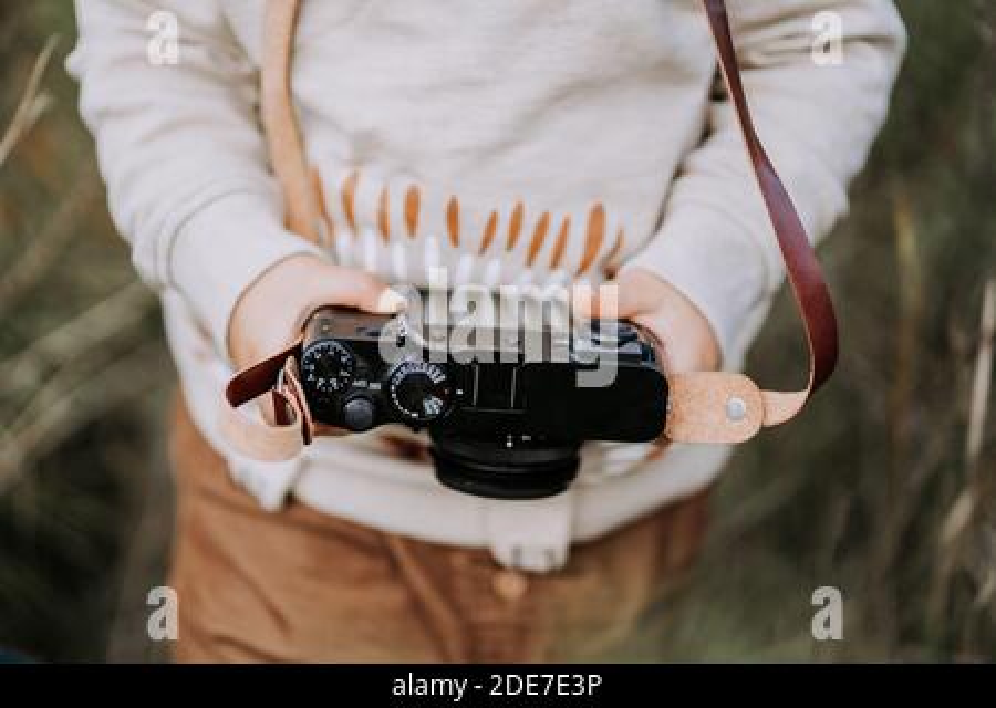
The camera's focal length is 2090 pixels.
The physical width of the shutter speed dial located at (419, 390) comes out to 0.8 inches.
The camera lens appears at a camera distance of 28.6 inches.
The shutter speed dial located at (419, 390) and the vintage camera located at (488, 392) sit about 1.0 inches from each other.
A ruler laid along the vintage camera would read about 4.8 inches.
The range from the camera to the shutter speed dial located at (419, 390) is 27.1 inches.
